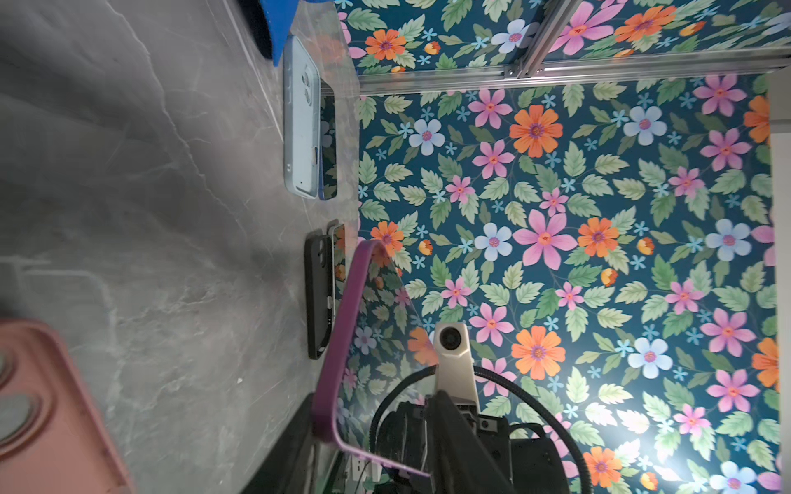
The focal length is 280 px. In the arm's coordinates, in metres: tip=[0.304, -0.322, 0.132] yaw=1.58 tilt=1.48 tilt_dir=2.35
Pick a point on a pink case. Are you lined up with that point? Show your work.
Pink case: pixel (59, 455)
Spot straight below the gripper: (75, 402)
Gap right in the picture ~ 0.001 m
Gap up in the picture ~ -0.017 m
Picture right, in the arm's axes = (cos(yaw), sin(yaw)) = (cos(1.58), sin(1.58)) = (-0.009, 1.000)
Picture up, in the arm's axes = (-sin(yaw), cos(yaw)) = (-1.000, -0.009)
Move = gap right * picture right + gap up * picture up = 0.001 * (-0.009, 1.000) + (-0.017) * (-1.000, -0.009) = (0.017, 0.001) m
Goal = tip + move = (0.304, -0.322) + (0.017, 0.001) = (0.321, -0.321) m
Length of the move = sqrt(0.017**2 + 0.001**2) = 0.017 m
Lined up (within 0.02 m)? 0.017 < 0.02, so yes
